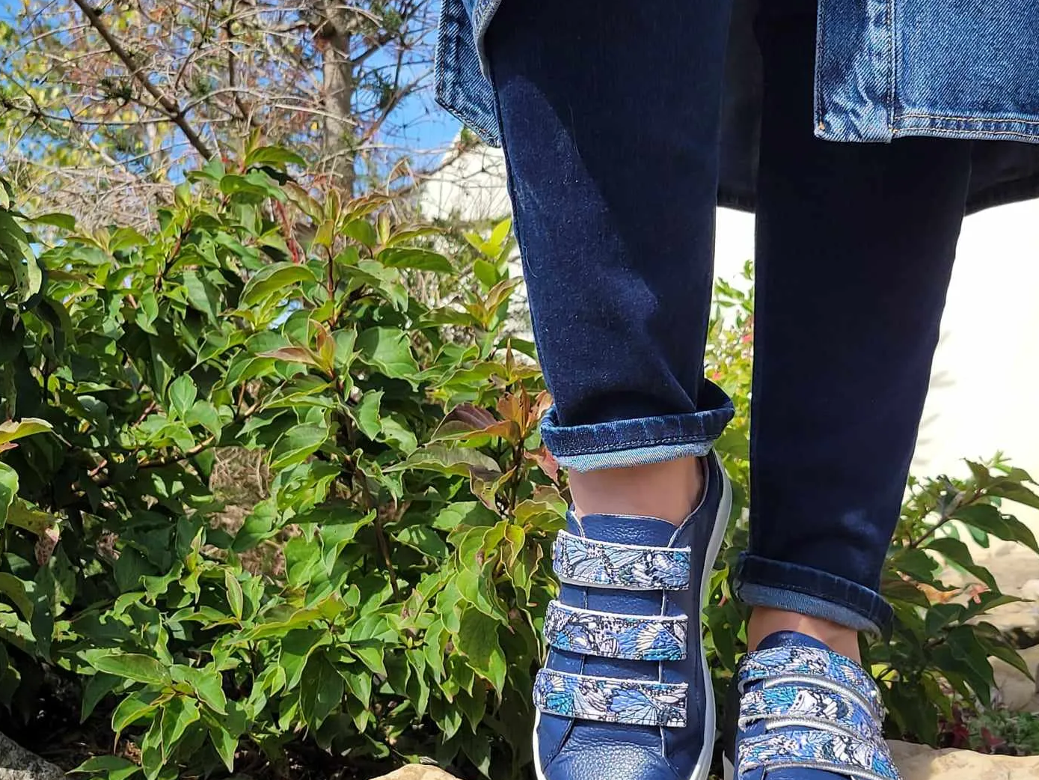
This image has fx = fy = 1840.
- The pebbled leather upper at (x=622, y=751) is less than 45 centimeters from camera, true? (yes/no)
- No.
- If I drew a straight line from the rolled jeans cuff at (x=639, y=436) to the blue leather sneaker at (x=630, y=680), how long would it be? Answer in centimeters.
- About 13.4 centimeters apart.
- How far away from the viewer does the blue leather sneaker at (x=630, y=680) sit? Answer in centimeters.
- That's 98.8 centimeters.
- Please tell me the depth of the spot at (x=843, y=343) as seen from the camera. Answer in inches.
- 40.7 inches.
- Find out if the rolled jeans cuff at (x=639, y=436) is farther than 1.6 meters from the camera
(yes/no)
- No.
